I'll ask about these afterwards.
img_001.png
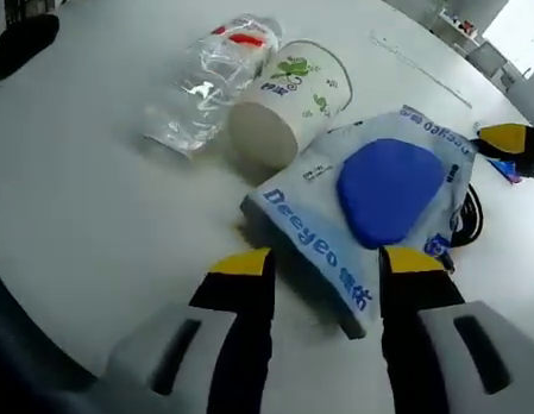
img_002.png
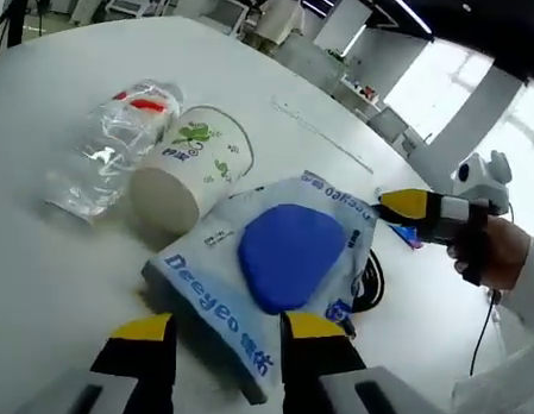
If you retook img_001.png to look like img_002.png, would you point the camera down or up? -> Up.
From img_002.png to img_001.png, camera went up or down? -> Down.
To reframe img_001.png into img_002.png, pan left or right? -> Right.
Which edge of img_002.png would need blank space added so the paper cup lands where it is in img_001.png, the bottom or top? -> Bottom.
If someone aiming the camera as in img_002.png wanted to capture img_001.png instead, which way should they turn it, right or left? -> Left.
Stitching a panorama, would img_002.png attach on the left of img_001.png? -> No.
